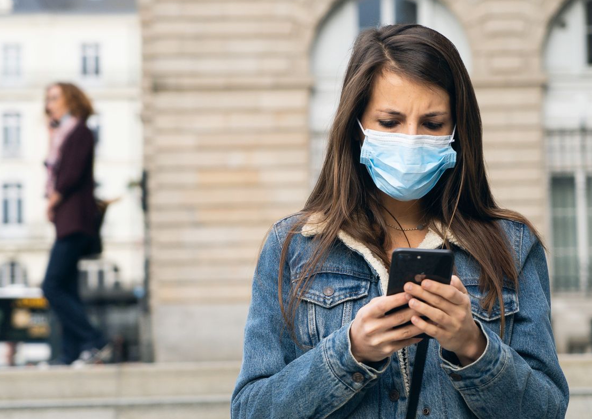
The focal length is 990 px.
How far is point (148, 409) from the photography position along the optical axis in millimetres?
6273

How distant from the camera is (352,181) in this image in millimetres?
2208

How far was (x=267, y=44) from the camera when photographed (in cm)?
1511

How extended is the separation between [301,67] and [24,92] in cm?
4046

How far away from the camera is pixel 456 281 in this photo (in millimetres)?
1794

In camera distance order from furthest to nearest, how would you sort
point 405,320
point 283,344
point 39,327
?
point 39,327
point 283,344
point 405,320

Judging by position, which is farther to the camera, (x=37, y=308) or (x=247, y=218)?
(x=37, y=308)

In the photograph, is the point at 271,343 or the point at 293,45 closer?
the point at 271,343

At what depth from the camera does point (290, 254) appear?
214cm

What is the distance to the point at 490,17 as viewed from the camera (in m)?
15.1

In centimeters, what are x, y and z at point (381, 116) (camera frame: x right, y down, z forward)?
(18, -20, 213)

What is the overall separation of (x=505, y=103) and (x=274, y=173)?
3659 mm

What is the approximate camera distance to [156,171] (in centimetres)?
1505

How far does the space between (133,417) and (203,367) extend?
583 millimetres

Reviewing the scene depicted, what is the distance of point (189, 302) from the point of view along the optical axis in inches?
585

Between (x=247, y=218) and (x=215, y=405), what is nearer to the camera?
(x=215, y=405)

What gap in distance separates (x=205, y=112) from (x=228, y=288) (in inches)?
106

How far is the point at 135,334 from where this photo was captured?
109ft

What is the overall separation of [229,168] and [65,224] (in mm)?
7787

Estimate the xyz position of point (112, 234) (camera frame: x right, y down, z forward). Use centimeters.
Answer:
(-963, 131, 5232)

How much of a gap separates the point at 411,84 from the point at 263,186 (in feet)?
42.1

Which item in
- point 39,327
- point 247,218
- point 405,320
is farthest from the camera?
point 39,327

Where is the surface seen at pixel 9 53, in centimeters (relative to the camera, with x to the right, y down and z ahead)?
(-1510, -824, 5297)
